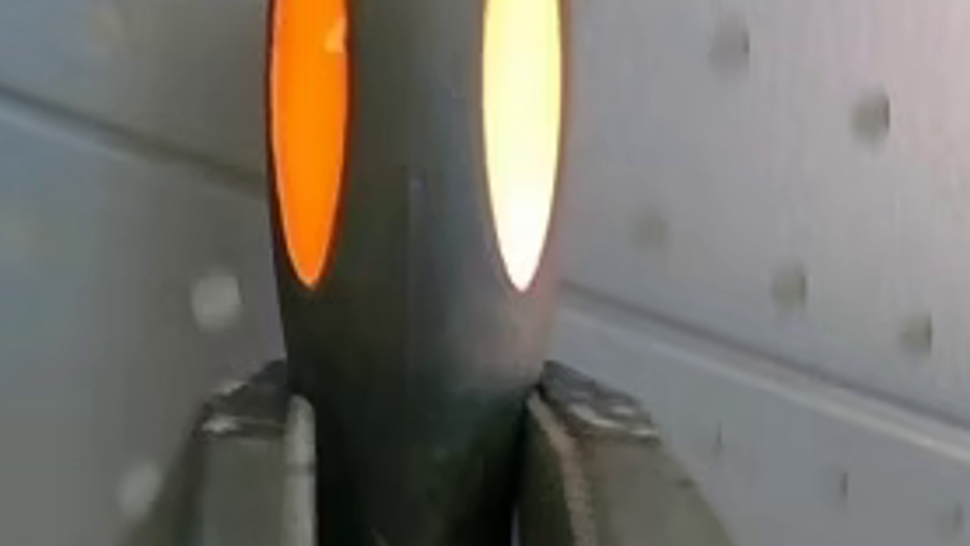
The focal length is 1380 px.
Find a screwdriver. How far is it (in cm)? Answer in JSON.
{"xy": [411, 225], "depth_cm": 10.8}
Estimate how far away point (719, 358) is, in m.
0.185
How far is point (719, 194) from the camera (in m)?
0.176
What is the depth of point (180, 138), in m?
0.151
